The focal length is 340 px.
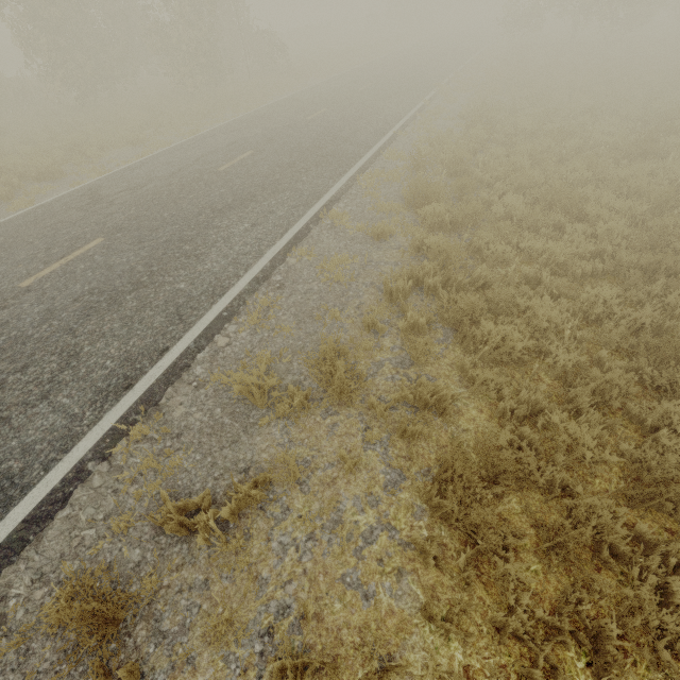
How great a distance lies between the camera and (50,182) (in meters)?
10.6

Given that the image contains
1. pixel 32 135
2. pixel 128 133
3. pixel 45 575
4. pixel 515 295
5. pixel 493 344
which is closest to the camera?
pixel 45 575

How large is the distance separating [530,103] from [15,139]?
2094cm

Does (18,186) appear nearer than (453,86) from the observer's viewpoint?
Yes

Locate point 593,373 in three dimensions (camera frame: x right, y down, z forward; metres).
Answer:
(3.04, 0.40, 4.07)

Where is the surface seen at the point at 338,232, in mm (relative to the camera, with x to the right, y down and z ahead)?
(-35, -2350, 7410)

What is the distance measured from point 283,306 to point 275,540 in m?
3.50

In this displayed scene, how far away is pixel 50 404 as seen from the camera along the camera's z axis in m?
4.21

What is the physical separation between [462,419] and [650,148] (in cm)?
1066

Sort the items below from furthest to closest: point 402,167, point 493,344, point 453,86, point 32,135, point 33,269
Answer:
1. point 453,86
2. point 32,135
3. point 402,167
4. point 33,269
5. point 493,344

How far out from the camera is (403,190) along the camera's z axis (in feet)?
25.9

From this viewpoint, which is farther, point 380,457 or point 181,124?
point 181,124

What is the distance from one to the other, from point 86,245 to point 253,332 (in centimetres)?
452

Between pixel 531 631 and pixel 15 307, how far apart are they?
7.92 meters

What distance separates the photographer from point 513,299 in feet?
18.6

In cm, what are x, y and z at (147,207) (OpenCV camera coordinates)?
(-461, -316, 813)

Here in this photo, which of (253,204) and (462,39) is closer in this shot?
(253,204)

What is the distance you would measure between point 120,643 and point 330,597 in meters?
1.72

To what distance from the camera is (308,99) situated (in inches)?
643

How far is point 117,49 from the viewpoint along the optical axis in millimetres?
17656

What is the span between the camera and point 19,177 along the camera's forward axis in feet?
35.1
